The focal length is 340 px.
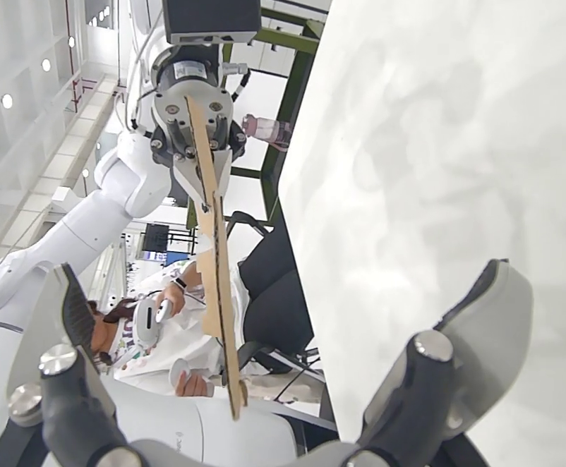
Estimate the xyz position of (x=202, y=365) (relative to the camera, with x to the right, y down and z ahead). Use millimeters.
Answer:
(-242, 396, 1008)

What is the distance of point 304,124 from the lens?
649 mm

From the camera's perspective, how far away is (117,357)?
3.303 feet

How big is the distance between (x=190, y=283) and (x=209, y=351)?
223mm

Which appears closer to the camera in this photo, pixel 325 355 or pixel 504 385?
pixel 504 385

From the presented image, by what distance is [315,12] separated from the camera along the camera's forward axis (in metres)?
1.372

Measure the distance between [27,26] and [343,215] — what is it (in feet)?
21.516

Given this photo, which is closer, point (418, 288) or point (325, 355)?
point (418, 288)

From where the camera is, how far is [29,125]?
5194 millimetres

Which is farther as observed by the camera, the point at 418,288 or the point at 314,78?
the point at 314,78

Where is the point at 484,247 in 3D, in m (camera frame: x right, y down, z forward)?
(0.150, 0.010, 0.253)

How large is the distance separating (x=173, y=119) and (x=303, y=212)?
368 mm

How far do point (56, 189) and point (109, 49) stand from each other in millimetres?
2698

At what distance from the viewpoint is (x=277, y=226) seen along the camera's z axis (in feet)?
3.099

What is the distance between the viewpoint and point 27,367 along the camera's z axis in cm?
8.2

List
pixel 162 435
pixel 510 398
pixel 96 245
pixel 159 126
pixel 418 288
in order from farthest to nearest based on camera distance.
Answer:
pixel 96 245 > pixel 162 435 > pixel 418 288 > pixel 159 126 > pixel 510 398

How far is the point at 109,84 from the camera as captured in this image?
6.236 m

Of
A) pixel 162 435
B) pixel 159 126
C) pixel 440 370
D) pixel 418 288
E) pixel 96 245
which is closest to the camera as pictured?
pixel 440 370

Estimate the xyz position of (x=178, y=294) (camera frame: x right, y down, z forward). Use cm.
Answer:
(-31.9, 18.2, 102.7)

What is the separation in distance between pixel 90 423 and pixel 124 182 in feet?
1.625

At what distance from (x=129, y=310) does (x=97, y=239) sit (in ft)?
1.945

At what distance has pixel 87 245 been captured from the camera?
1.781 ft

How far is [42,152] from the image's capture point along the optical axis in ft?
18.124
